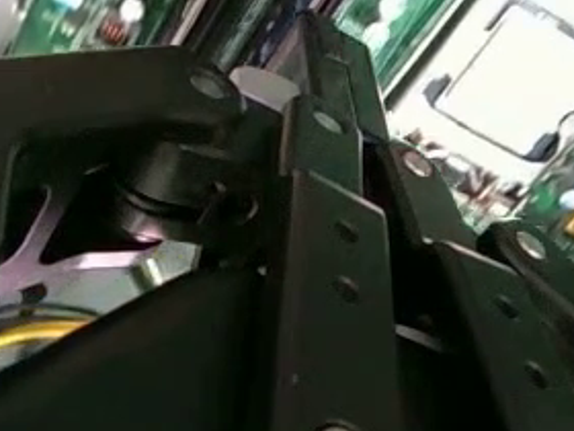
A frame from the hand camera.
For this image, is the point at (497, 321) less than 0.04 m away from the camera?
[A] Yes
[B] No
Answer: [B] No
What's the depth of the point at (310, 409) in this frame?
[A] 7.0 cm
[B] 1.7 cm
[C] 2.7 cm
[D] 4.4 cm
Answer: [A] 7.0 cm
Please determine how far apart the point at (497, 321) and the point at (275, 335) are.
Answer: 3.1 cm.
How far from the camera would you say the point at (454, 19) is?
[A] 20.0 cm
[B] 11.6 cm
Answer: [A] 20.0 cm
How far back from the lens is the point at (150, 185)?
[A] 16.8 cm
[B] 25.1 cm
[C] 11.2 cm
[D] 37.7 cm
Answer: [C] 11.2 cm
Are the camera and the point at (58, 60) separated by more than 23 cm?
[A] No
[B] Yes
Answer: [A] No
